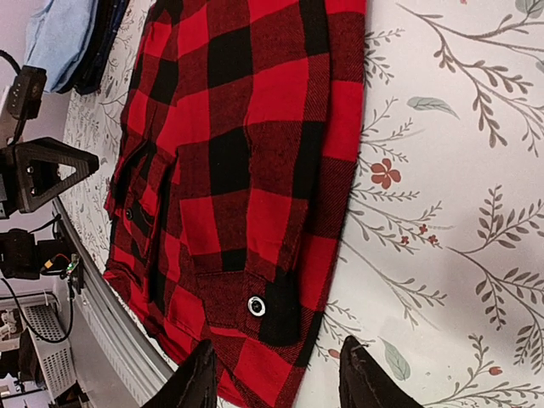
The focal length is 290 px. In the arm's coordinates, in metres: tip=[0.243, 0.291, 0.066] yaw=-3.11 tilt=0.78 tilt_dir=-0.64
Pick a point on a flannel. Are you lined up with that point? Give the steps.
Flannel: at (227, 203)
Where the gripper would land if it went straight down: (346, 303)
Offset right in the picture ≈ -0.073 m
Offset up in the picture ≈ 0.054 m
Picture right, in the arm's axes = (cos(yaw), sin(yaw)) = (cos(-3.11), sin(-3.11)) = (-1.000, -0.032)
Picture up, in the arm's axes = (-sin(yaw), cos(yaw)) = (0.032, -1.000)
Move = offset right × picture right + offset up × picture up = -0.073 × (-1.000, -0.032) + 0.054 × (0.032, -1.000) = (0.075, -0.052) m
New position = tip + move = (0.243, 0.291) + (0.075, -0.052) = (0.318, 0.239) m
Distance to move = √(0.075² + (-0.052)²) = 0.091 m
Lined up (within 0.02 m)? 0.091 ≥ 0.02, so no
